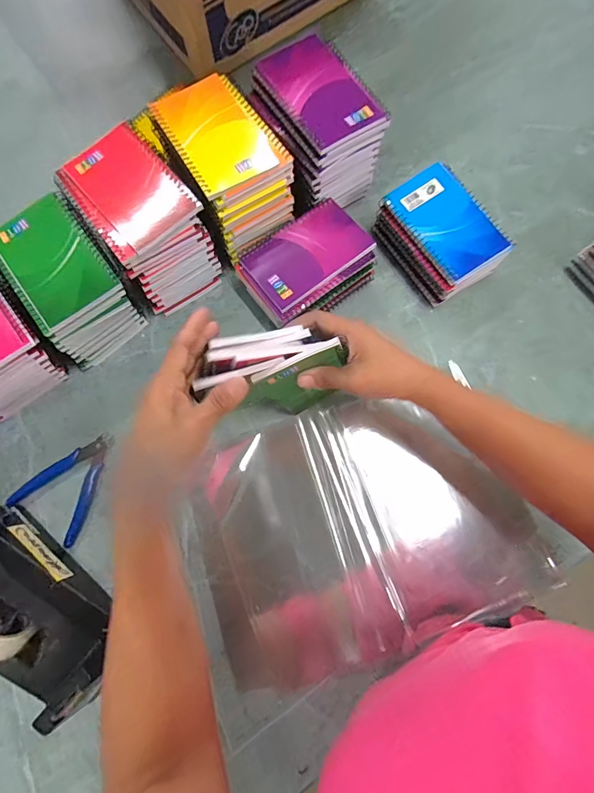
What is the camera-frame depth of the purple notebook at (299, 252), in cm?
44.1
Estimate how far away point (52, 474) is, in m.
0.43
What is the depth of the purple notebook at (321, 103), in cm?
42.0
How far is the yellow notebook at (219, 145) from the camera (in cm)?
40.0
